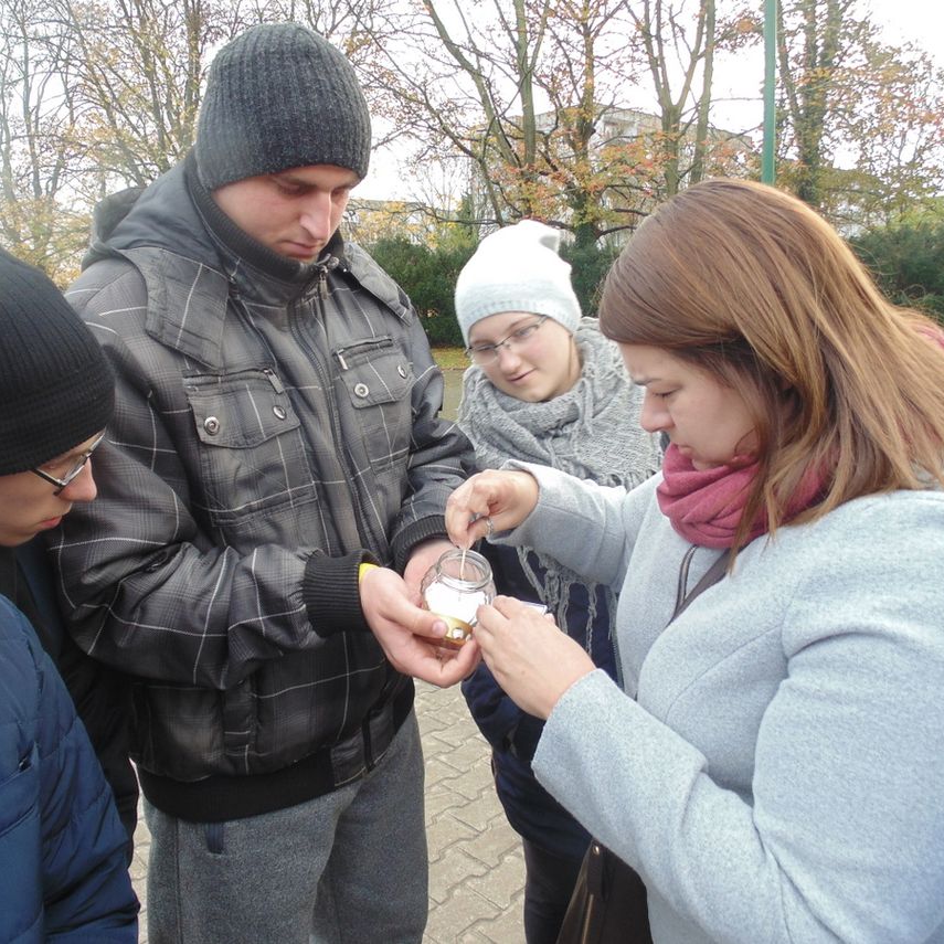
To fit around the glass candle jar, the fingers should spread 0.09m.
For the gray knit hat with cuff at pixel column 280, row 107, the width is 0.20m.
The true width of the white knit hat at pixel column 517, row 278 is 0.19m.
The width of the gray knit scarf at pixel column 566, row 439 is 0.32m.
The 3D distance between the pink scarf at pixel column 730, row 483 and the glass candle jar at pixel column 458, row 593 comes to 0.34m.
